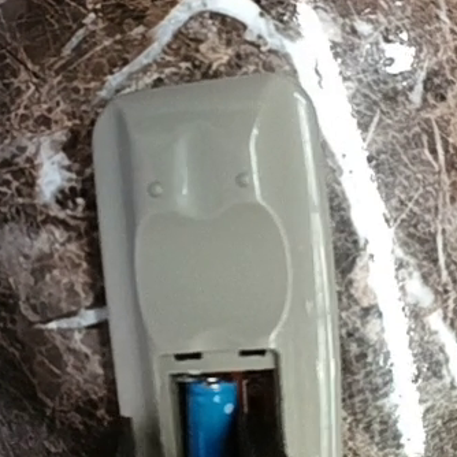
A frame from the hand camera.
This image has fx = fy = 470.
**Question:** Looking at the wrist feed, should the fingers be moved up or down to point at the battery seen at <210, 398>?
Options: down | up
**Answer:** up

